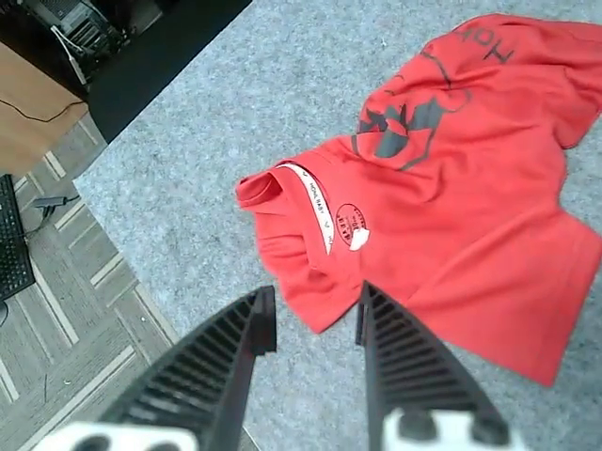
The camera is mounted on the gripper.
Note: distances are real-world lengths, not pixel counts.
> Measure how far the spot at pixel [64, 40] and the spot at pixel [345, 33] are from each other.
That's roughly 119.0 cm.
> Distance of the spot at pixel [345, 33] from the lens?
The spot at pixel [345, 33] sits about 37.4 cm away.
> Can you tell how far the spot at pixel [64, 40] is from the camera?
It's about 124.1 cm away.
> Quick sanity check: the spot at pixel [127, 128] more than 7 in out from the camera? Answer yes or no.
yes
